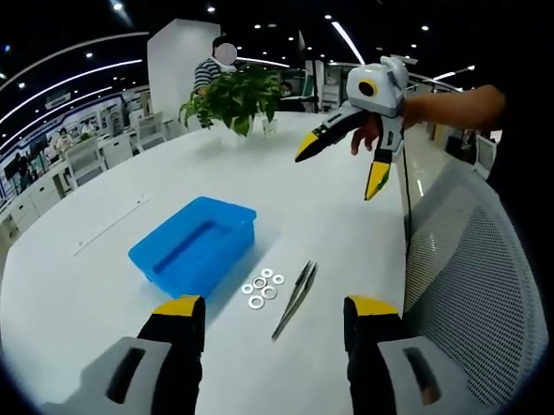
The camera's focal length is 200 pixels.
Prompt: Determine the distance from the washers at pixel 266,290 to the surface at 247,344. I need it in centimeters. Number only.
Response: 7.6

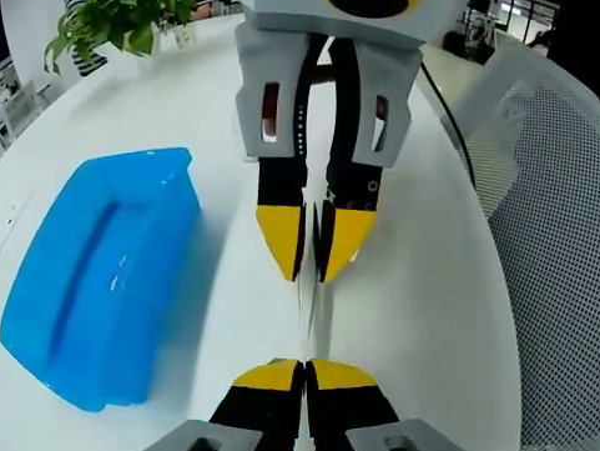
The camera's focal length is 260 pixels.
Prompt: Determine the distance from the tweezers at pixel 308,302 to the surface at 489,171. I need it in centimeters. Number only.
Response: 24.4

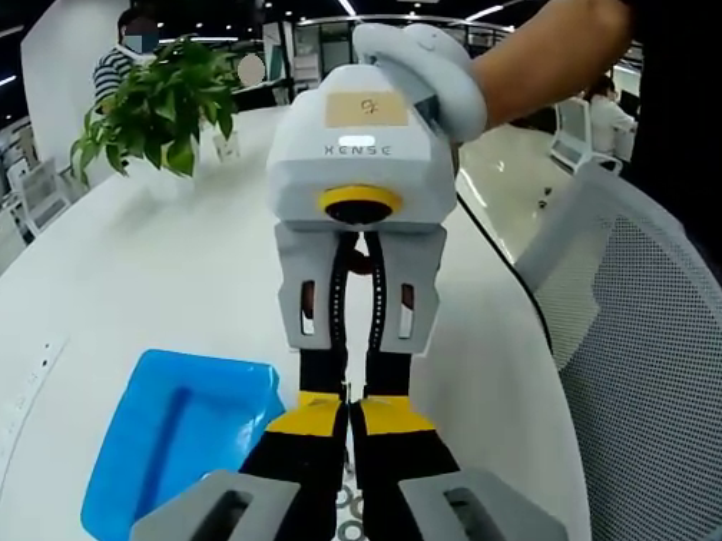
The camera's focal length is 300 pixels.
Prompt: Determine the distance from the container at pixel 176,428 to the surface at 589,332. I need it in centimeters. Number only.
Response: 38.8

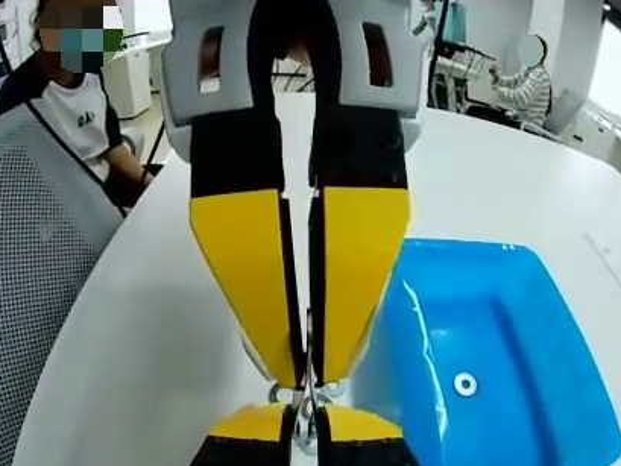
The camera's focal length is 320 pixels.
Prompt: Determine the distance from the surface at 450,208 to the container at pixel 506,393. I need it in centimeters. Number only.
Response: 21.8

